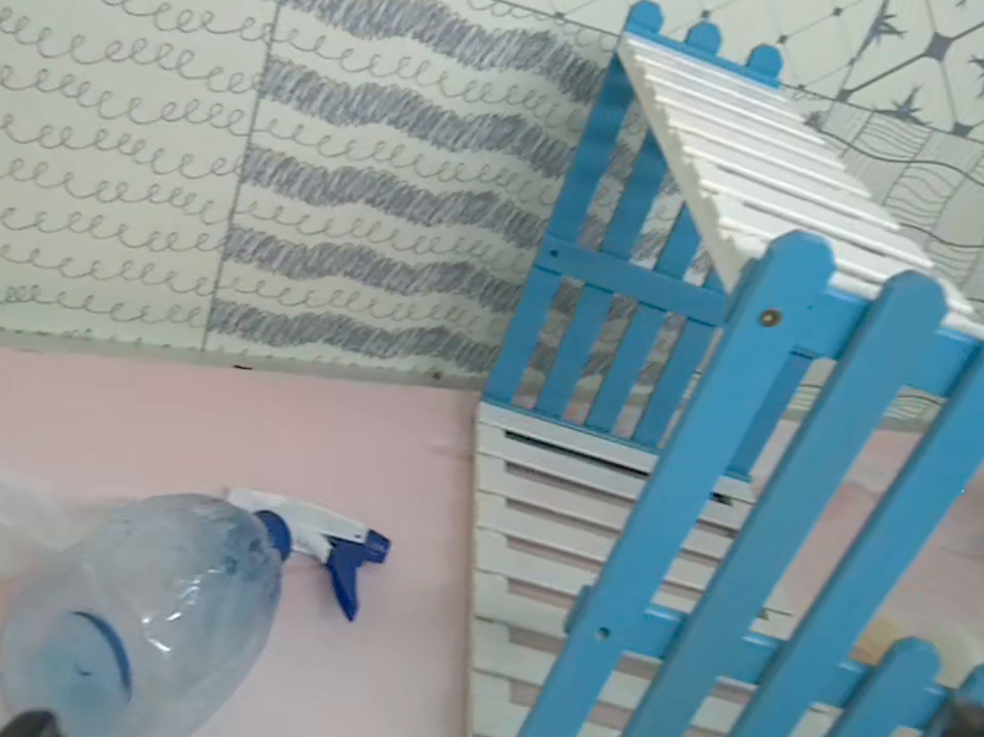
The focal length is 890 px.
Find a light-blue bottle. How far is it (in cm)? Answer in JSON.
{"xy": [135, 633], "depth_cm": 32.6}
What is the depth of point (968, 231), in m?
0.80
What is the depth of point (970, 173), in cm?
76.0
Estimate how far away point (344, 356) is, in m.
0.66
